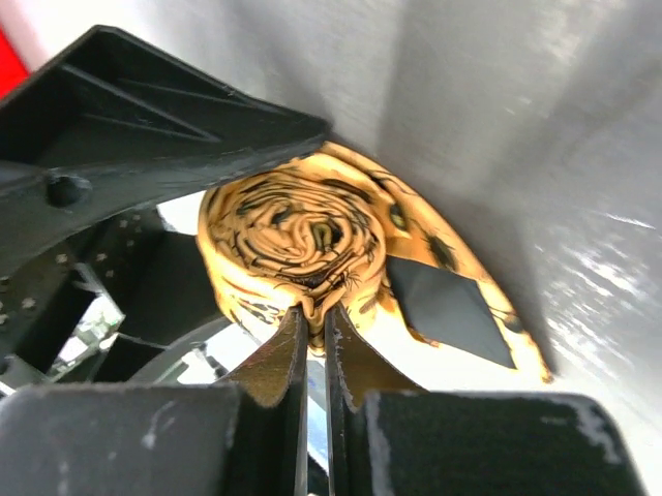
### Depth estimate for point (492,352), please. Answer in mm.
Approx. 153 mm

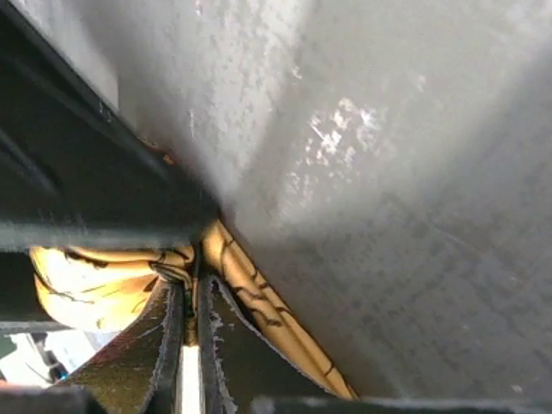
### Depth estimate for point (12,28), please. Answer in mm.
Approx. 127 mm

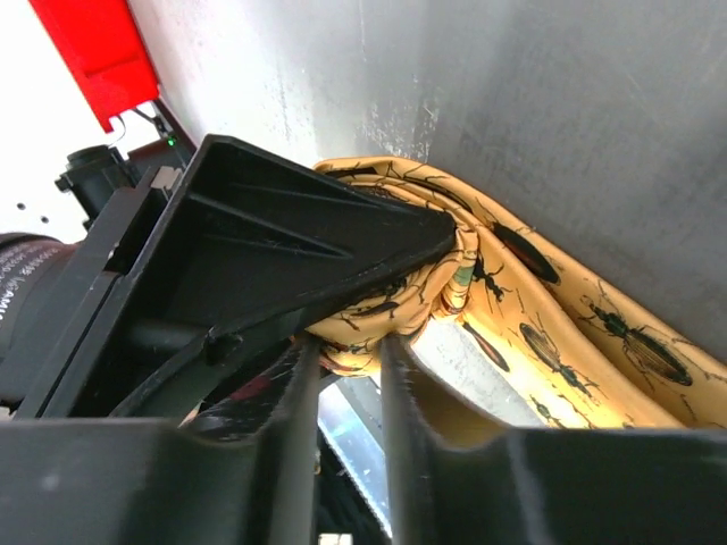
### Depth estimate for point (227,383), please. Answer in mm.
Approx. 155 mm

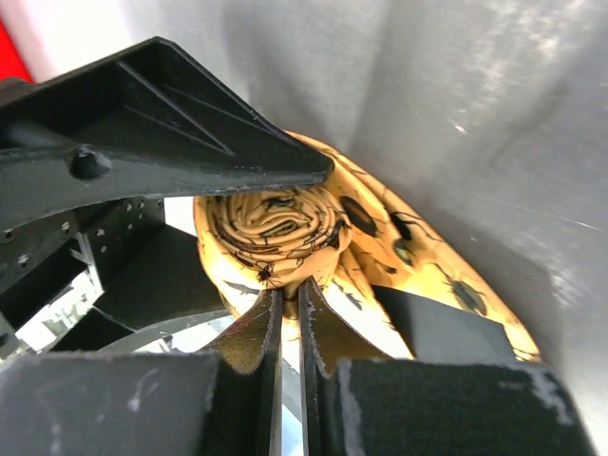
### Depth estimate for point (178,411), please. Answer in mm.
Approx. 31 mm

